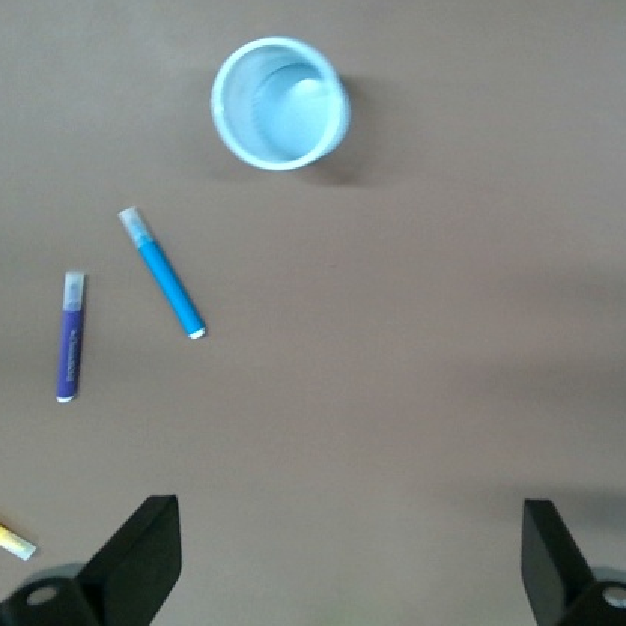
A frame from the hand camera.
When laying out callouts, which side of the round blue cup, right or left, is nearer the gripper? Right.
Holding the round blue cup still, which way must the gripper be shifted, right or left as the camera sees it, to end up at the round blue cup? Left.
